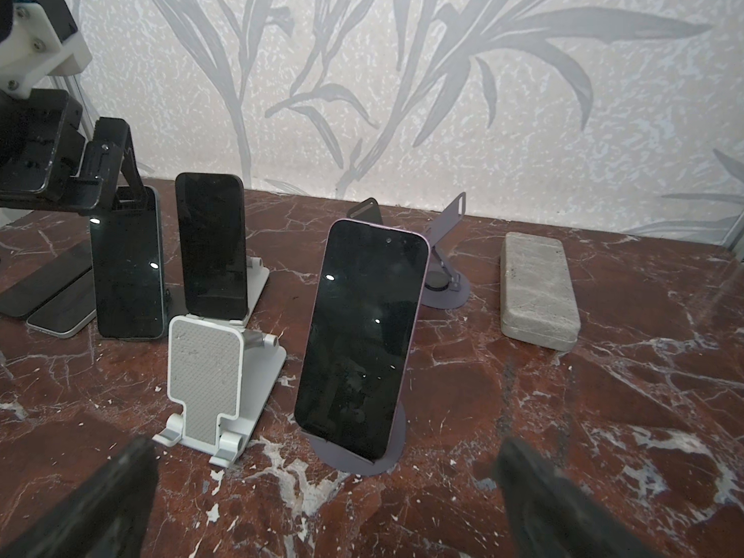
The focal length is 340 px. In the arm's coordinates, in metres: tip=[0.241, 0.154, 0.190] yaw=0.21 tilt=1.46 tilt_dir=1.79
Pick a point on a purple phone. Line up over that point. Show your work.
Purple phone: pixel (361, 340)
Going straight down, the gripper lands: below the picture
Error right in the picture ~ 0.018 m
Error up in the picture ~ 0.113 m
Picture right, in the arm's axes = (cos(yaw), sin(yaw)) = (cos(0.21), sin(0.21)) = (0.978, 0.208)
Picture up, in the arm's axes = (-sin(yaw), cos(yaw)) = (-0.208, 0.978)
Move = error right * picture right + error up * picture up = 0.018 * (0.978, 0.208) + 0.113 * (-0.208, 0.978) = (-0.006, 0.114) m
Goal = tip + move = (0.241, 0.154) + (-0.006, 0.114) = (0.235, 0.268) m
Distance to move = sqrt((-0.006)**2 + 0.114**2) = 0.114 m
Lined up before moving (within 0.02 m)? 0.114 >= 0.02, so no
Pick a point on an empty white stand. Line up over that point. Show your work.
Empty white stand: pixel (206, 382)
Going straight down, the gripper lands: below the picture
Error right in the picture ~ -0.101 m
Error up in the picture ~ 0.118 m
Picture right, in the arm's axes = (cos(yaw), sin(yaw)) = (cos(0.21), sin(0.21)) = (0.978, 0.208)
Picture up, in the arm's axes = (-sin(yaw), cos(yaw)) = (-0.208, 0.978)
Move = error right * picture right + error up * picture up = -0.101 * (0.978, 0.208) + 0.118 * (-0.208, 0.978) = (-0.123, 0.094) m
Goal = tip + move = (0.241, 0.154) + (-0.123, 0.094) = (0.118, 0.248) m
Distance to move = sqrt((-0.123)**2 + 0.094**2) = 0.155 m
Lined up before moving (within 0.02 m)? 0.155 >= 0.02, so no
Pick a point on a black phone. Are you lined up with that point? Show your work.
Black phone: pixel (211, 245)
Going straight down, the gripper lands: below the picture
Error right in the picture ~ -0.127 m
Error up in the picture ~ 0.252 m
Picture right, in the arm's axes = (cos(yaw), sin(yaw)) = (cos(0.21), sin(0.21)) = (0.978, 0.208)
Picture up, in the arm's axes = (-sin(yaw), cos(yaw)) = (-0.208, 0.978)
Move = error right * picture right + error up * picture up = -0.127 * (0.978, 0.208) + 0.252 * (-0.208, 0.978) = (-0.177, 0.220) m
Goal = tip + move = (0.241, 0.154) + (-0.177, 0.220) = (0.064, 0.374) m
Distance to move = sqrt((-0.177)**2 + 0.220**2) = 0.282 m
Lined up (within 0.02 m)? 0.282 >= 0.02, so no
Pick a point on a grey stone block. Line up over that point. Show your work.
Grey stone block: pixel (537, 288)
Going straight down, the gripper lands: below the picture
Error right in the picture ~ 0.217 m
Error up in the picture ~ 0.243 m
Picture right, in the arm's axes = (cos(yaw), sin(yaw)) = (cos(0.21), sin(0.21)) = (0.978, 0.208)
Picture up, in the arm's axes = (-sin(yaw), cos(yaw)) = (-0.208, 0.978)
Move = error right * picture right + error up * picture up = 0.217 * (0.978, 0.208) + 0.243 * (-0.208, 0.978) = (0.162, 0.283) m
Goal = tip + move = (0.241, 0.154) + (0.162, 0.283) = (0.403, 0.437) m
Distance to move = sqrt(0.162**2 + 0.283**2) = 0.326 m
Lined up before moving (within 0.02 m)? 0.326 >= 0.02, so no
